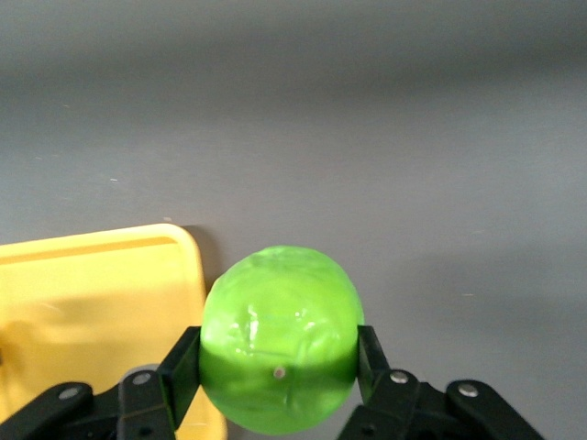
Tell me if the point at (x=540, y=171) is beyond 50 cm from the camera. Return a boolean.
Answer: false
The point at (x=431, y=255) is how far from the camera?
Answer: ~35.8 cm
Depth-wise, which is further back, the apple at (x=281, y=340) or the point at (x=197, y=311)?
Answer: the point at (x=197, y=311)
